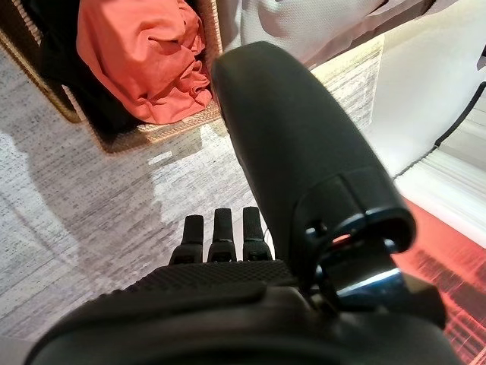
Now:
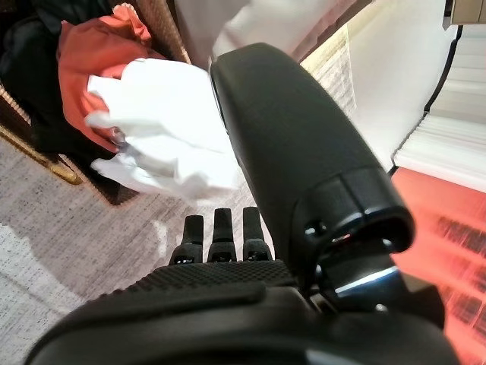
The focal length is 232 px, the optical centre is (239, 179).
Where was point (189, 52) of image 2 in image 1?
[220, 16]
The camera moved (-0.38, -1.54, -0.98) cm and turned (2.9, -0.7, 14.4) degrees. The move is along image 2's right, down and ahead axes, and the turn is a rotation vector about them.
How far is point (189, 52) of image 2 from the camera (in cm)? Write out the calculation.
Match in image 1: (220, 16)
Lens distortion: small
Without the rotation = (220, 16) rotated by (-2.9, 0.7, -14.4) degrees = (186, 42)
Parallax in y = 42 - 52 = -10 px
Pixels from centre = 42 - 179 = -137 px
Depth = (focal length · move down - pixels from centre · move ahead) / parallax = (232 · (-1.54) - (-137) · (-0.98)) / (-10) = (-357.28 - 134.26) / (-10) = -491.54 / (-10) = 49.2 cm
